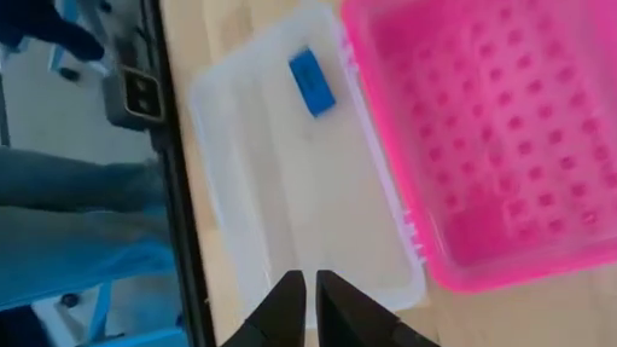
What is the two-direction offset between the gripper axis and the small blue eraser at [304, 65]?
right: 0.011m and up: 0.059m
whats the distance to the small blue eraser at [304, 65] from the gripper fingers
approximately 0.236m
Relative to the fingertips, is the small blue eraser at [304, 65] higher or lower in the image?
higher
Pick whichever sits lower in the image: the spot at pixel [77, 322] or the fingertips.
the spot at pixel [77, 322]
